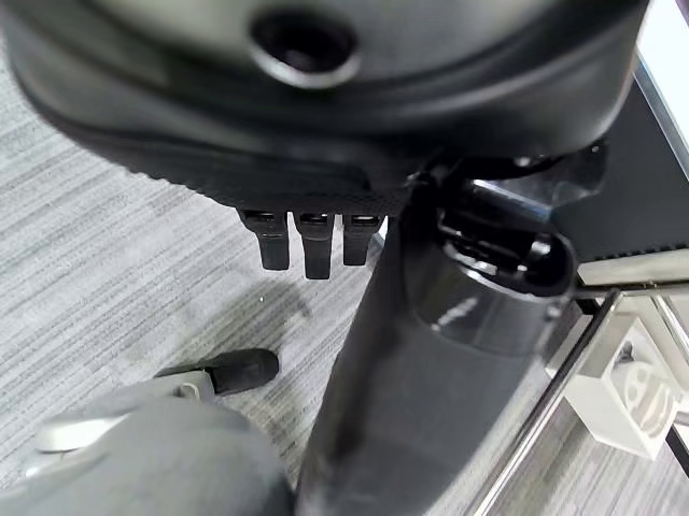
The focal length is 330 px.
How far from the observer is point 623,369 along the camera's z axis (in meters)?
0.769

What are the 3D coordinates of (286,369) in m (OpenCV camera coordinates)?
(-0.148, 0.198, 0.653)

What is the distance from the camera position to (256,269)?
64.8 centimetres

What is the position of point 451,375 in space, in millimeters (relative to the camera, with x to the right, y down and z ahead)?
(22, 26, 80)

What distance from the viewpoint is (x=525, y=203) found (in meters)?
0.076

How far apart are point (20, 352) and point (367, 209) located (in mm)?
701

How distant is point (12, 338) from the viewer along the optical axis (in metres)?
0.508

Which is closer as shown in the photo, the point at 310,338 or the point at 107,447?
the point at 107,447

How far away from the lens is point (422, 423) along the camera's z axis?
0.088 m

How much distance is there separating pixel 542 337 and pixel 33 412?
29.13 inches

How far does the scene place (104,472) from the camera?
0.595ft

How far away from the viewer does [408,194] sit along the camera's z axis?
81 mm

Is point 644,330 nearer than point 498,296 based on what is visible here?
No

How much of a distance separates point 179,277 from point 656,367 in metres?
1.118

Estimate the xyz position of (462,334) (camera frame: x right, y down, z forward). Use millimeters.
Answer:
(23, 15, 75)

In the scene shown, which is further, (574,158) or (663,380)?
(663,380)

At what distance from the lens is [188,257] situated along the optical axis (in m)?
0.609

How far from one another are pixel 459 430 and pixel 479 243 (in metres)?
0.050

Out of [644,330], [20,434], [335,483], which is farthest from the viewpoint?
[644,330]

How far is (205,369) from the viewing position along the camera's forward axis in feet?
1.768

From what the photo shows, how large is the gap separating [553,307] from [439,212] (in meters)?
0.032

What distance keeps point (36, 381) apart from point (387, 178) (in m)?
0.714

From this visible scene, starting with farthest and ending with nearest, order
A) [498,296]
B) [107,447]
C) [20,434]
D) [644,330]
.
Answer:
[644,330], [20,434], [107,447], [498,296]
